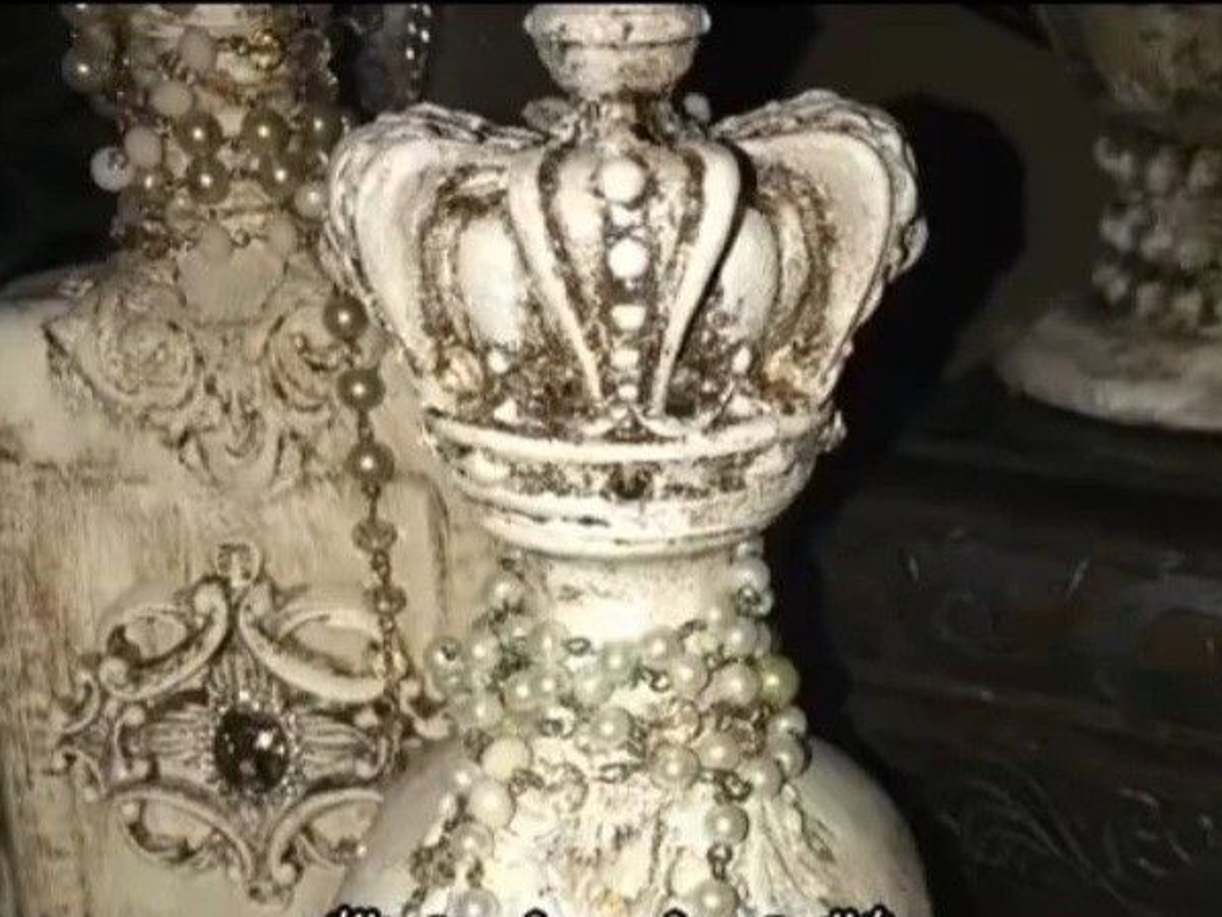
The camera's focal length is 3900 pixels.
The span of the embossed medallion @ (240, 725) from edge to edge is 6.7cm.
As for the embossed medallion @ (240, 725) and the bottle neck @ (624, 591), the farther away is the embossed medallion.
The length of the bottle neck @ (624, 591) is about 3.0cm.
